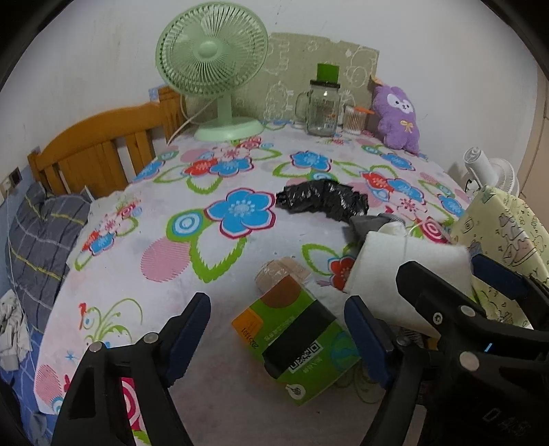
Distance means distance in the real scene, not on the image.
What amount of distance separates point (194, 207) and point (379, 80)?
62.1 centimetres

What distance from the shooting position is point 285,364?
0.351ft

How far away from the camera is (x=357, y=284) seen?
123 millimetres

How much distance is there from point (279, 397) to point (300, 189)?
7.77 inches

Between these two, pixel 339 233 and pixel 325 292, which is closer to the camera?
pixel 325 292

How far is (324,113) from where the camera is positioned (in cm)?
41.3

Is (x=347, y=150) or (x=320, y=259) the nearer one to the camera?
(x=320, y=259)

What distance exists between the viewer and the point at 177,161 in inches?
13.74

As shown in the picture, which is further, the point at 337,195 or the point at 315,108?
the point at 315,108

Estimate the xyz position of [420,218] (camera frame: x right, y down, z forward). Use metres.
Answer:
(0.207, -0.031, 0.252)

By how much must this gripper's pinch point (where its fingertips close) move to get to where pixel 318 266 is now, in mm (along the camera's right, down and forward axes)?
(39, -10, 60)

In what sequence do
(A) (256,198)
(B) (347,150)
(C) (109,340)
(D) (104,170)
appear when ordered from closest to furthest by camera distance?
(C) (109,340) → (A) (256,198) → (B) (347,150) → (D) (104,170)

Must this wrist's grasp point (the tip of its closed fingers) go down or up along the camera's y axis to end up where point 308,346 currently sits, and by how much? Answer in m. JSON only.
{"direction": "down", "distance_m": 0.027}

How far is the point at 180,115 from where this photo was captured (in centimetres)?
48.6

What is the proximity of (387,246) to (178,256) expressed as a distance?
0.18 m

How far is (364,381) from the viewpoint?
0.12 metres

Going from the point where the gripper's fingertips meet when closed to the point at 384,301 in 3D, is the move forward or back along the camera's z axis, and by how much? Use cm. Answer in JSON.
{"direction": "back", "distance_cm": 2.1}

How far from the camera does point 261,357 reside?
115 mm

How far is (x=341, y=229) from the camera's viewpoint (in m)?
0.23

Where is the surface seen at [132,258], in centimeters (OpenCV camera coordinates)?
(-15.5, 2.0, 18.8)

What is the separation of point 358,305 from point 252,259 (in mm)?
118

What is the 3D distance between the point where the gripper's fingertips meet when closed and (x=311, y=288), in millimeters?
37

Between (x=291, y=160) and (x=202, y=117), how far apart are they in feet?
1.25

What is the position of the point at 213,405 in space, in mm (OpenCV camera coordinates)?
(-42, 111, 104)

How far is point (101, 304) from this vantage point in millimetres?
145

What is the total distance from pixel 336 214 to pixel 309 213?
0.107 feet

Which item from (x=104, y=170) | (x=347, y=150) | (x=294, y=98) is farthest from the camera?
(x=104, y=170)
